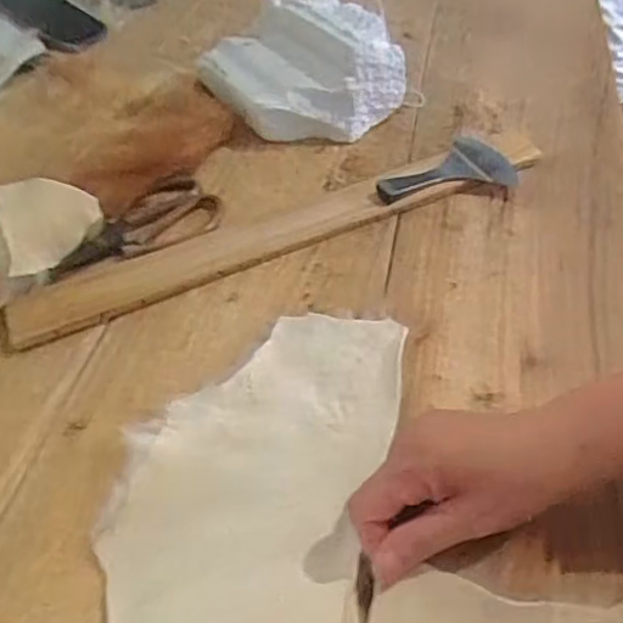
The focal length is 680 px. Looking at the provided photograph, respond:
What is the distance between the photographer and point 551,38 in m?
0.910

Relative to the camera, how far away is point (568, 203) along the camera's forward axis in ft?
2.007

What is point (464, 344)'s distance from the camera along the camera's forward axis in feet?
1.651

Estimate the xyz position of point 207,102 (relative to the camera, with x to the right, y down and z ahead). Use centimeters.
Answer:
(-10.7, -21.5, 69.3)

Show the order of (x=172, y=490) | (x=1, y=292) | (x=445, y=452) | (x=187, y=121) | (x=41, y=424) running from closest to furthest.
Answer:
(x=445, y=452)
(x=172, y=490)
(x=41, y=424)
(x=1, y=292)
(x=187, y=121)

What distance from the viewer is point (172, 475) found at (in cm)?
43.5

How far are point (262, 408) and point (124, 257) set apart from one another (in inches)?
8.00

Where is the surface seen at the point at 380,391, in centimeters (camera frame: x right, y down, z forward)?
(4.8, 5.5, 47.4)

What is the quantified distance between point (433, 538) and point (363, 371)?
148 millimetres

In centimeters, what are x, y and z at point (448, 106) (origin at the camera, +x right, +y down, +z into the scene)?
(15.0, -22.5, 73.1)

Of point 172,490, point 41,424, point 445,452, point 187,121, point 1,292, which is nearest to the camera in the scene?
point 445,452

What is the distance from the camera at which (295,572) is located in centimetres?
39.6

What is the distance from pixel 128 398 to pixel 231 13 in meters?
0.599

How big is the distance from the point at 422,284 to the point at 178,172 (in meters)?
0.263

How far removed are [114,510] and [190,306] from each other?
0.179m

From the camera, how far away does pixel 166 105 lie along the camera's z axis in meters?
0.668

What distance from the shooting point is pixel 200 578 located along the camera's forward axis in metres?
0.395

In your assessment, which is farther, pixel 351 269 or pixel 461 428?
pixel 351 269

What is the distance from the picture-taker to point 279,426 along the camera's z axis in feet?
1.509

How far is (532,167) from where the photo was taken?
632mm

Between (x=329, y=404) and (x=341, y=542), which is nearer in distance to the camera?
(x=341, y=542)

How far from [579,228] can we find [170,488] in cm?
40.8

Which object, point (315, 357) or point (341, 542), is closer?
point (341, 542)
